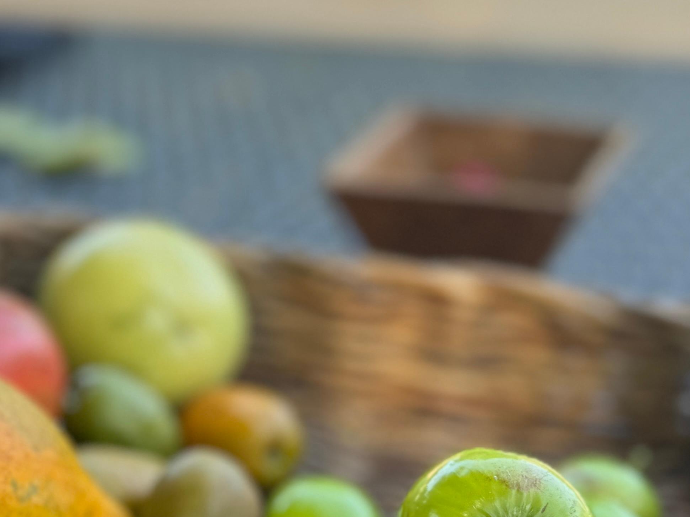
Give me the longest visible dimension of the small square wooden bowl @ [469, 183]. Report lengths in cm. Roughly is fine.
Around 12cm long.
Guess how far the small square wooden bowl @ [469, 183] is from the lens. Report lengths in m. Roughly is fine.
Its depth is about 1.07m.
